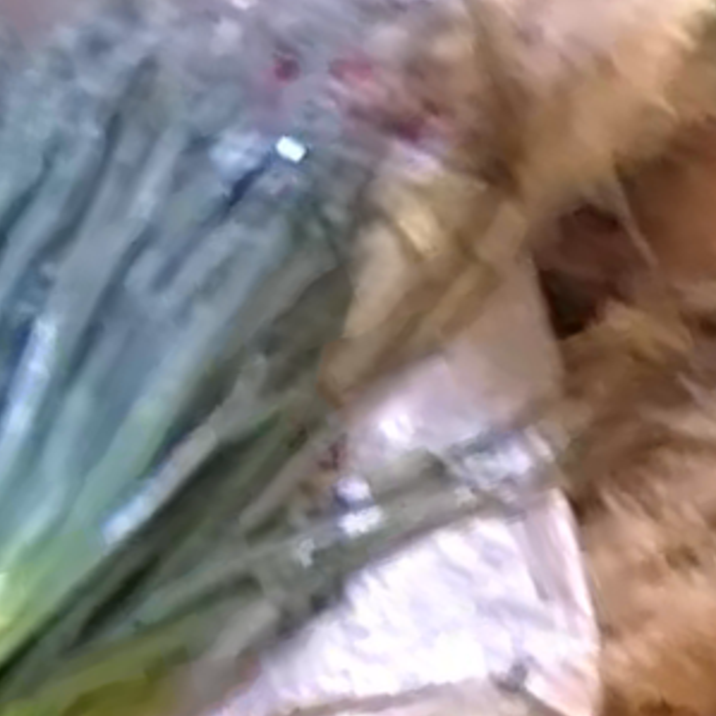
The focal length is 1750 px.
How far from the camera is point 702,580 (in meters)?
0.89

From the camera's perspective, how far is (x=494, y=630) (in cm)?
90.3

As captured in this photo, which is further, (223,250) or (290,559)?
(223,250)

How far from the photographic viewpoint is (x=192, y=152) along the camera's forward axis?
3.808 ft

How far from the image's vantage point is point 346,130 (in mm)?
1197

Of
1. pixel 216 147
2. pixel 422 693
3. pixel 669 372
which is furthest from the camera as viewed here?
pixel 216 147

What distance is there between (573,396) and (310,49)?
375 mm

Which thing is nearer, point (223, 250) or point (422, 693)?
point (422, 693)

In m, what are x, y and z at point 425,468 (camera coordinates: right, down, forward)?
(0.038, 0.064, 1.012)

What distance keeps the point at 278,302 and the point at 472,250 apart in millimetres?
147

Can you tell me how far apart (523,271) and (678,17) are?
0.20 metres

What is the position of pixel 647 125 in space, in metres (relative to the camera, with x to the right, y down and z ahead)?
(0.166, -0.133, 1.043)

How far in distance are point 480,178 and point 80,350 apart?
0.34 m

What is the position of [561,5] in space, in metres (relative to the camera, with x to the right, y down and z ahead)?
(0.124, -0.214, 1.112)

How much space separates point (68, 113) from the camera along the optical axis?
1.17 metres

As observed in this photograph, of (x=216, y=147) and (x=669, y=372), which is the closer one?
(x=669, y=372)

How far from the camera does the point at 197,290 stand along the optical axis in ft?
3.44

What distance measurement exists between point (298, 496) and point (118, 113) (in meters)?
0.33

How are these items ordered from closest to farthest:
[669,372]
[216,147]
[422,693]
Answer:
1. [422,693]
2. [669,372]
3. [216,147]

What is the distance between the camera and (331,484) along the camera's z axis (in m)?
1.03

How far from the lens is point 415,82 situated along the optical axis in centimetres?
124.5

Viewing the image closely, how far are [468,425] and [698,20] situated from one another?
0.862ft

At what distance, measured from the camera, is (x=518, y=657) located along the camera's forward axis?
883 mm
